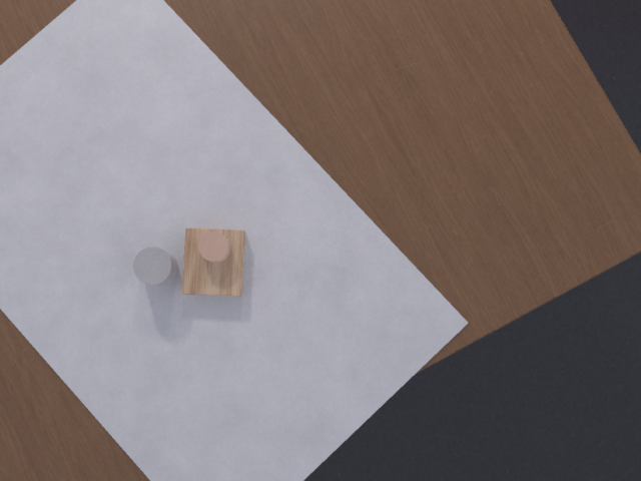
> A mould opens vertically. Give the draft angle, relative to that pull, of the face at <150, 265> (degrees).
90°
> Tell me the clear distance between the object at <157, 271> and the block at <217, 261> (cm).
1.0cm
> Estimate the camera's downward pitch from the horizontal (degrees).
84°
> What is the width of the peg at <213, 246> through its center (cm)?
3.7cm
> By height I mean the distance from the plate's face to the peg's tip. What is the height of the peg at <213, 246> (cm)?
2.1cm
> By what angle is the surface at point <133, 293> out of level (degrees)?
0°
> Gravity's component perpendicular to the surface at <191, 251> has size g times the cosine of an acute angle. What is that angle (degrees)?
0°
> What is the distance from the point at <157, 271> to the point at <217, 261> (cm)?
7.4cm
